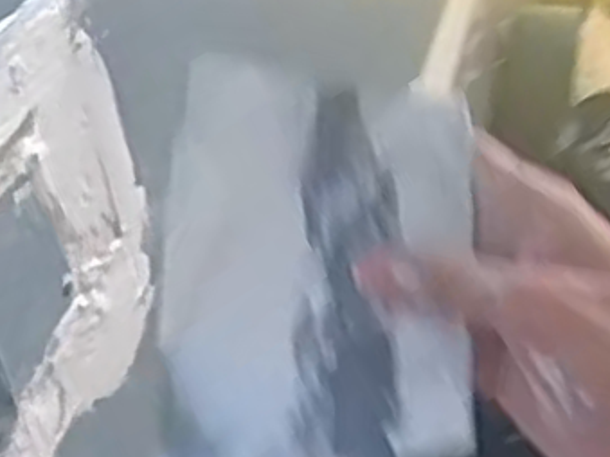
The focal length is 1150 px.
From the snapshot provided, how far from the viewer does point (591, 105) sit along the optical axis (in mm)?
1307

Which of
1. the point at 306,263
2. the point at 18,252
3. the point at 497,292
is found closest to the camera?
the point at 497,292

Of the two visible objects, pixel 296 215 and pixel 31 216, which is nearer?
pixel 296 215

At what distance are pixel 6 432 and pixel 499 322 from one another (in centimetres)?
20.3

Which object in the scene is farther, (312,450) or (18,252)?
(18,252)

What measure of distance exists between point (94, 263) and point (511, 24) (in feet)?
3.997

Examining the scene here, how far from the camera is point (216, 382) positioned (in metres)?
0.387

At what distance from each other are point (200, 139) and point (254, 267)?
0.050 metres

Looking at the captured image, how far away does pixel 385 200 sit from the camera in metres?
0.401

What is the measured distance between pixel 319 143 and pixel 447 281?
0.074 metres

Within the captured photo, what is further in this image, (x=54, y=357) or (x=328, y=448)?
(x=54, y=357)

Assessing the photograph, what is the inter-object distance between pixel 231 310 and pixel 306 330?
0.026 meters

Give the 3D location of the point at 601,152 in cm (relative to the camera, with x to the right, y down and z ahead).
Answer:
(31.1, -7.9, 118.2)

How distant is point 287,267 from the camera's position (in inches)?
15.57

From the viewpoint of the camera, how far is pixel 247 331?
0.389 m

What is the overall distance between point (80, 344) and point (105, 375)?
2.5cm

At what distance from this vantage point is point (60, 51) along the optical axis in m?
0.451

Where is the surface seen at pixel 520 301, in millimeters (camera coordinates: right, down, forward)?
(67, 23, 354)

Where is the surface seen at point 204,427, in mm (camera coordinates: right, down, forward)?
(-32, 64, 384)

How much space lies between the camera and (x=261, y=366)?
38.6 cm

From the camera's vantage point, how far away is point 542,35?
5.285 ft

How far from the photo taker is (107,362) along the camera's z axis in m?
0.520

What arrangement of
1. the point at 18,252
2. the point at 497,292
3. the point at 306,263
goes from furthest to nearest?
the point at 18,252 → the point at 306,263 → the point at 497,292
